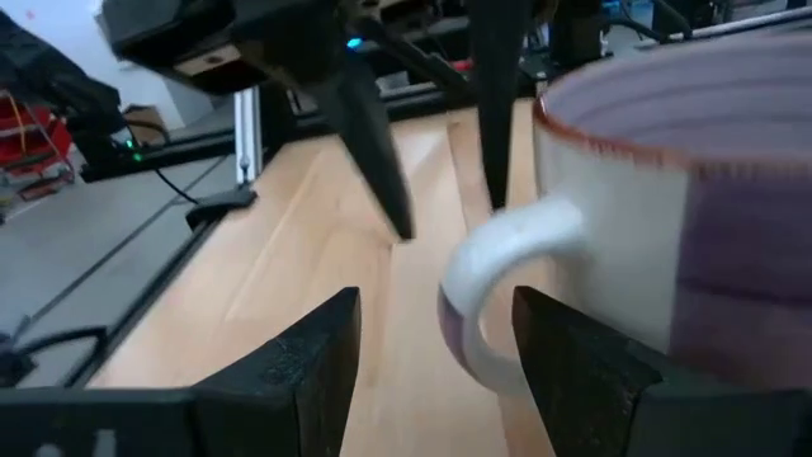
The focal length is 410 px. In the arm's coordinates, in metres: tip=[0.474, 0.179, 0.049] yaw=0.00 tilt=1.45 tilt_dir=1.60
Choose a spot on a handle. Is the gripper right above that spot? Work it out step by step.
Handle: pixel (534, 230)
Where the gripper would land: (470, 441)
Gap right in the picture ≈ 0.022 m
Gap up in the picture ≈ -0.011 m (measured in the arm's xy plane; from this camera angle, the point appears above the landing spot)
Picture right, in the arm's axes = (cos(yaw), sin(yaw)) = (cos(0.00), sin(0.00)) = (1.000, 0.000)
Picture up, in the arm's axes = (-sin(yaw), cos(yaw)) = (0.000, 1.000)
Move = gap right * picture right + gap up * picture up = 0.022 * (1.000, 0.000) + (-0.011) * (0.000, 1.000) = (0.022, -0.011) m
Target = tip + move = (0.474, 0.179) + (0.022, -0.011) = (0.496, 0.168) m
Length of the move = sqrt(0.022^2 + (-0.011)^2) = 0.025 m
Lined up (within 0.02 m)? 0.025 >= 0.02, so no
